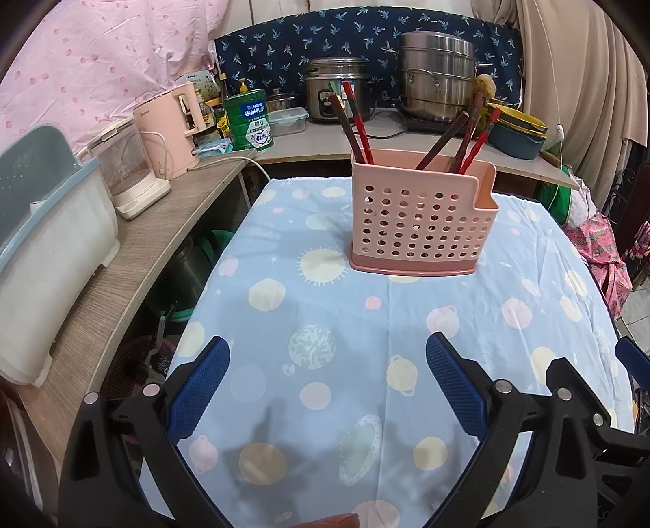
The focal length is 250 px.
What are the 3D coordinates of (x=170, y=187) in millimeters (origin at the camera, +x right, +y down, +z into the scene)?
(-364, -180, 487)

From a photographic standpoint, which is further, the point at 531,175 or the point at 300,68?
the point at 300,68

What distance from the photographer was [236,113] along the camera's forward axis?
571 millimetres

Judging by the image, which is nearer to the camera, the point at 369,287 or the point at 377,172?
the point at 377,172

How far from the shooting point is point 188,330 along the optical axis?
0.278 meters

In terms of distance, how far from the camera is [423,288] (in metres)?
0.299

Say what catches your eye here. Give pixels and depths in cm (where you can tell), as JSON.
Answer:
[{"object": "clear kettle", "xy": [126, 171]}, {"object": "pink perforated utensil holder", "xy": [423, 217], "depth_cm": 25.9}, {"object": "pink kettle", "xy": [175, 130], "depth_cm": 49.3}, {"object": "white bin", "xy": [45, 260]}, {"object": "blue planet-print tablecloth", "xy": [345, 317], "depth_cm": 28.0}, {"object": "wooden counter", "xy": [122, 260], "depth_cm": 32.8}]

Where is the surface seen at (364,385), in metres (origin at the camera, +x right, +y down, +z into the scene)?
(0.038, 0.120, 0.223)

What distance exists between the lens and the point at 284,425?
199mm

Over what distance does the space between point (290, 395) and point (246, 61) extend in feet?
4.290

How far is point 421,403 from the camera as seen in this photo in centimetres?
20.2

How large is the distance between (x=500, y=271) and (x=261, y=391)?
353 mm

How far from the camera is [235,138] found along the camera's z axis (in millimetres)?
630

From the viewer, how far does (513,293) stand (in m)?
0.273

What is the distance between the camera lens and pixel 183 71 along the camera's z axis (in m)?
0.701

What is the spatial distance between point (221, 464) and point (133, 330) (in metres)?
0.527

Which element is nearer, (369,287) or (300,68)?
(369,287)

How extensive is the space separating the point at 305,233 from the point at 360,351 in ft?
0.683
